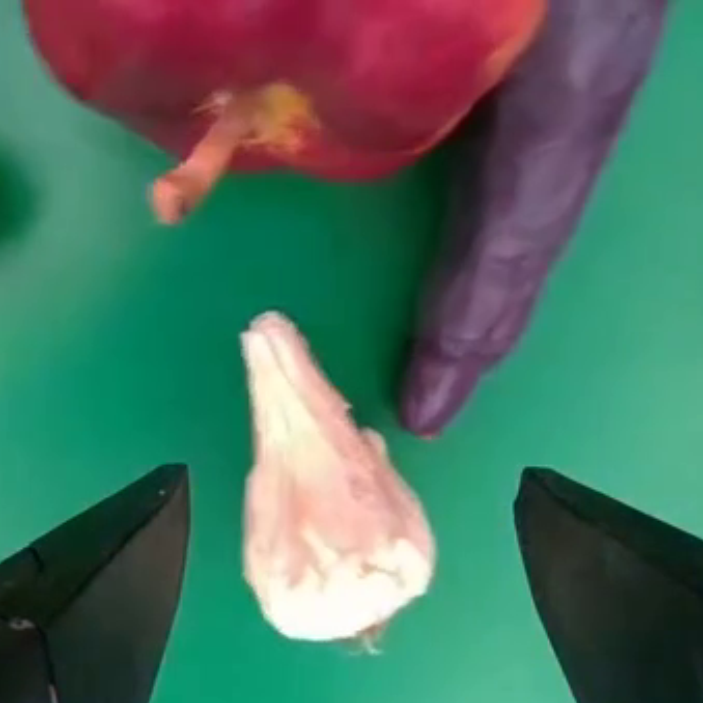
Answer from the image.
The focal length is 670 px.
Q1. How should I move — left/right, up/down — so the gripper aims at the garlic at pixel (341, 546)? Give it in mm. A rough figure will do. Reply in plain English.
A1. Move the gripper 3 millimeters right and 16 millimeters down.

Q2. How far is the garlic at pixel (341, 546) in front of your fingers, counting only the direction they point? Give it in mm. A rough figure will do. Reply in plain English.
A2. I'd say 11 millimeters.

